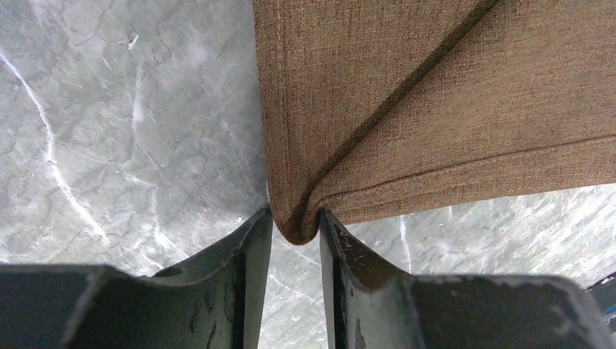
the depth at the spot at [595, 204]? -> around 0.213 m
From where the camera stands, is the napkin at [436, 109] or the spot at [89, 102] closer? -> the spot at [89, 102]
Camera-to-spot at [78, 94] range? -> around 0.107 m
